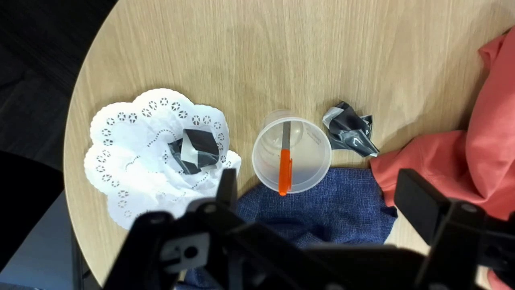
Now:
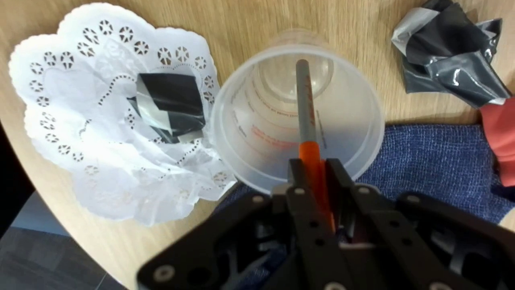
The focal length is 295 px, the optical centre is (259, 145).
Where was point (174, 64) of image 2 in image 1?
[201, 125]
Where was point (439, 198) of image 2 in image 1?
[353, 213]
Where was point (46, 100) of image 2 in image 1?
[111, 141]
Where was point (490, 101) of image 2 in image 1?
[370, 154]
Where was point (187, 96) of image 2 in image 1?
[210, 143]
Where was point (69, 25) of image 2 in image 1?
[141, 98]
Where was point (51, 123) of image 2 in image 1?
[105, 158]
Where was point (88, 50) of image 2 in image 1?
[148, 113]
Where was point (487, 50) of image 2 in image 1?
[366, 129]
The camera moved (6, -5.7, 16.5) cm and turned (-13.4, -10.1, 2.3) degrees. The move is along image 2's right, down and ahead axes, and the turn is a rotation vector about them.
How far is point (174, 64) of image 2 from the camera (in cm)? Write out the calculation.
In image 1: (201, 125)
Lens distortion: small
Without the rotation = (201, 125) rotated by (13.4, 10.1, -2.3) degrees = (250, 56)
Parallax in x = 250 - 174 = 76 px
Pixels from centre = 250 - 259 = -9 px
Depth = (focal length * move right - pixels from centre * move ahead) / parallax = (295 * 6 - (-9) * 16.5) / 76 = (1770 - (-148.5)) / 76 = 1918.5 / 76 = 25.2 cm
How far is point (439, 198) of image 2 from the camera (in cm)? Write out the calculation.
In image 1: (353, 213)
Lens distortion: small
Without the rotation = (353, 213) rotated by (13.4, 10.1, -2.3) degrees = (413, 140)
Parallax in y = 140 - 198 = -58 px
Pixels from centre = 140 - 145 = -5 px
Depth = (focal length * move down - pixels from centre * move ahead) / parallax = (295 * (-5.7) - (-5) * 16.5) / (-58) = (-1681.5 - (-82.5)) / (-58) = -1599 / (-58) = 27.6 cm
